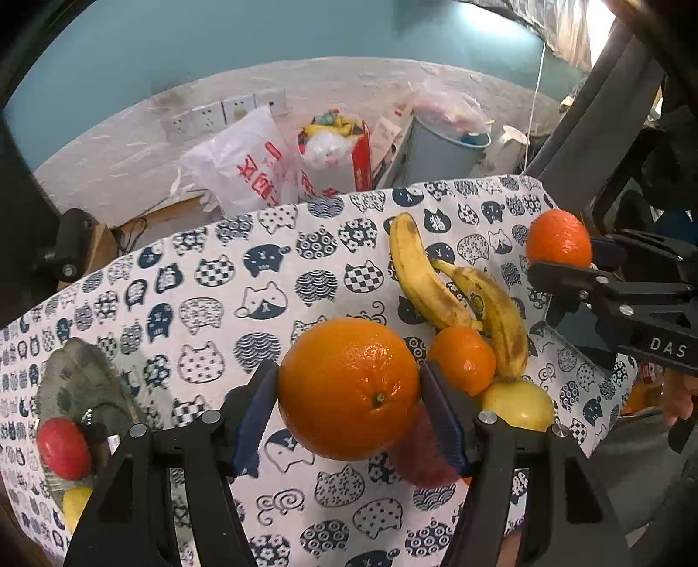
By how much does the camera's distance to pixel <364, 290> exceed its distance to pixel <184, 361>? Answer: 7.0 cm
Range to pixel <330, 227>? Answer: 27.6 cm
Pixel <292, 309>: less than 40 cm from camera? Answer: Yep
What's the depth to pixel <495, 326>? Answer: 21.7 cm
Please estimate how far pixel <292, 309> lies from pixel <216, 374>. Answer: 9.1 cm
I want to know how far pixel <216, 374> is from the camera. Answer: 19.9 cm
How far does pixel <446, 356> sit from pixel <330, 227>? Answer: 17.2 cm
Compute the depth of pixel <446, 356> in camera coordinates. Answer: 19.7 cm
